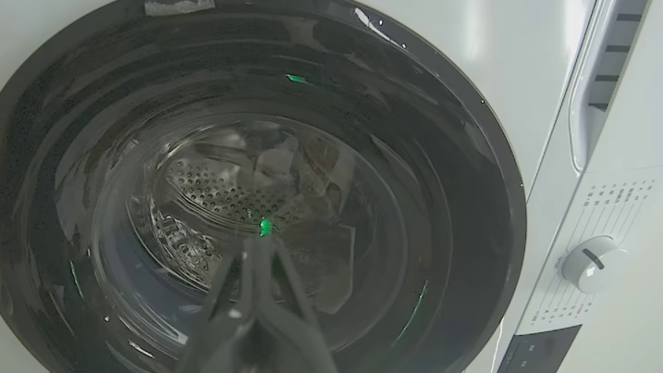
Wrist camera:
Query: What depth does the camera see the point at (222, 146) at? Tell me briefly.
Result: 41.3cm, roughly.
Query: Please determine how far apart the point at (222, 146) and the point at (500, 28) are. Tell me briefly.
Result: 24.3cm or so.
Query: If you stretched a string from the point at (378, 280) straight to the point at (41, 322), how long would it be? Tell me briefly.
Result: Approximately 35.0cm.
Query: Find the depth of the point at (500, 28). Tell me briefly.
Result: I'd say 36.3cm.
Query: Is the separation between the point at (52, 1) and the camera under 70cm? Reply YES or NO.
Result: YES.
Query: Length of the straight line joining the point at (658, 24) and the point at (52, 1)? Tell me briefly.
Result: It's about 46.3cm.
Query: I'd like to know which is nearer the camera: the point at (272, 217) or the point at (658, 24). Tell me briefly.
Result: I'd say the point at (658, 24).
Query: The point at (41, 322): more than 22cm from the lens or not? Reply YES or NO.
Result: YES.
